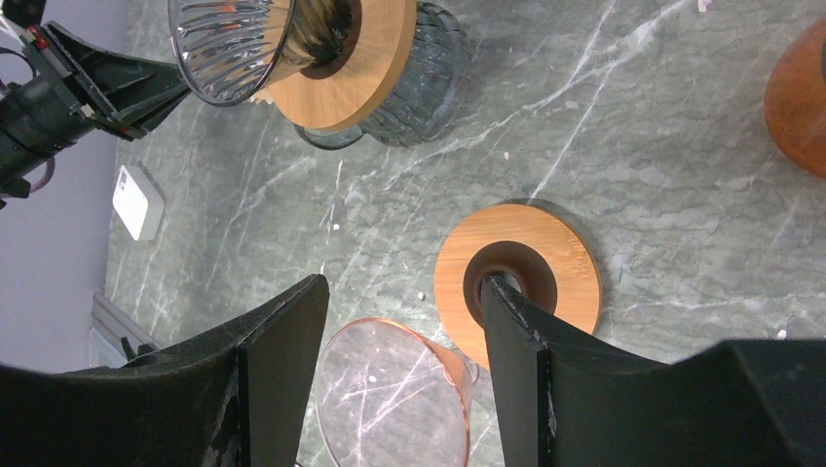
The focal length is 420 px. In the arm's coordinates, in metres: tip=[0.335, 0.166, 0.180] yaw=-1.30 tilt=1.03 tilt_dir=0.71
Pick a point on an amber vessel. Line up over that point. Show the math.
Amber vessel: at (796, 91)
Where the gripper would land: (549, 263)
Gap right in the picture ≈ 0.123 m
Gap up in the picture ≈ 0.088 m
Picture right, in the arm's axes = (cos(yaw), sin(yaw)) = (cos(-1.30), sin(-1.30)) = (0.267, -0.964)
Picture up, in the arm's axes = (-sin(yaw), cos(yaw)) = (0.964, 0.267)
Move = gap right × picture right + gap up × picture up = 0.123 × (0.267, -0.964) + 0.088 × (0.964, 0.267) = (0.118, -0.095) m
Target = tip + move = (0.335, 0.166) + (0.118, -0.095) = (0.453, 0.071) m
Length of the move = √(0.118² + (-0.095)²) = 0.151 m
Lined up before moving (within 0.02 m)? 0.151 ≥ 0.02, so no
